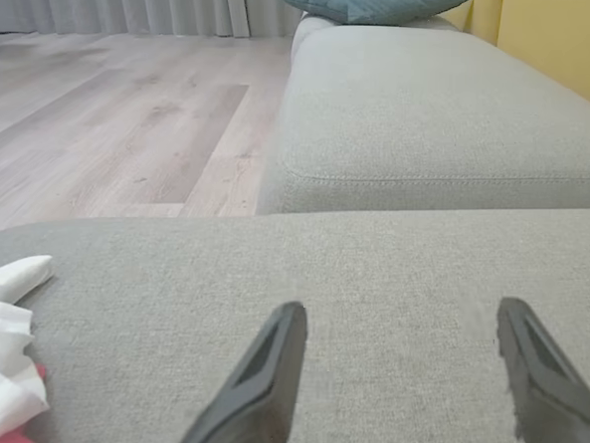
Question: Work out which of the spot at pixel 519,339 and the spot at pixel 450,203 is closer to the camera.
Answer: the spot at pixel 519,339

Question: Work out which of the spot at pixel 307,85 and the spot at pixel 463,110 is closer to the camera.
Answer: the spot at pixel 463,110

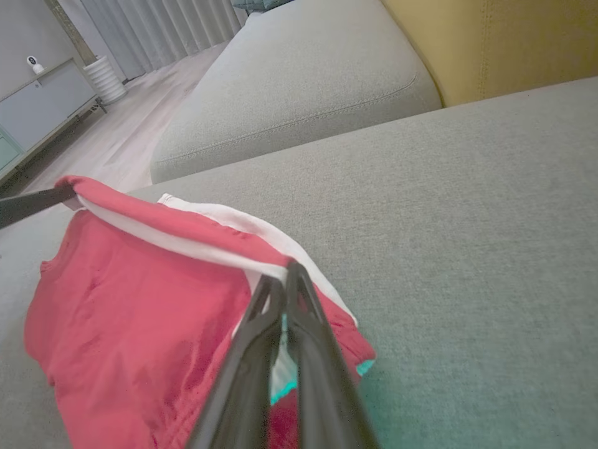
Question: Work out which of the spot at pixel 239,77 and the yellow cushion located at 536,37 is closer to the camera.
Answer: the yellow cushion located at 536,37

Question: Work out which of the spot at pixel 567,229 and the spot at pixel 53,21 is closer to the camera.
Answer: the spot at pixel 567,229

